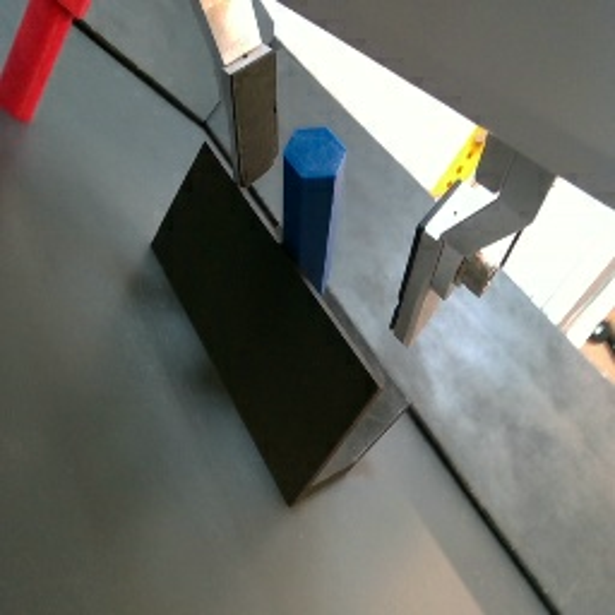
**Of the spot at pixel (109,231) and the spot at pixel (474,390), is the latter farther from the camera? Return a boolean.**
True

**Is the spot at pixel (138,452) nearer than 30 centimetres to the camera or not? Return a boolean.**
True

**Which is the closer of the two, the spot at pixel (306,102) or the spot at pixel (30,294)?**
spot at pixel (30,294)

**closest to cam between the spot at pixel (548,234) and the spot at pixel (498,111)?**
spot at pixel (498,111)

